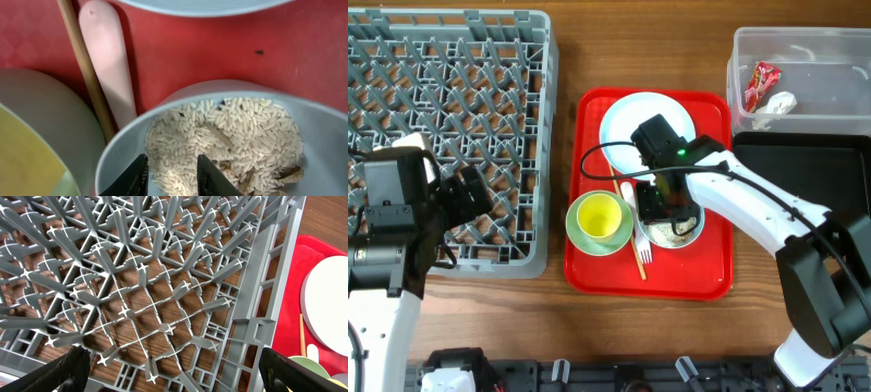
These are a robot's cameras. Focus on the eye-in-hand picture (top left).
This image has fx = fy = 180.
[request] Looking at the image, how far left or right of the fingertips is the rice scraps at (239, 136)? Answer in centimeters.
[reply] 4 centimeters right.
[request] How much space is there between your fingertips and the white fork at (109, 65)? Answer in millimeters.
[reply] Around 63 millimeters.
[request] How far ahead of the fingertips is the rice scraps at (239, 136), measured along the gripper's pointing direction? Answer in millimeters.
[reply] Around 12 millimeters.
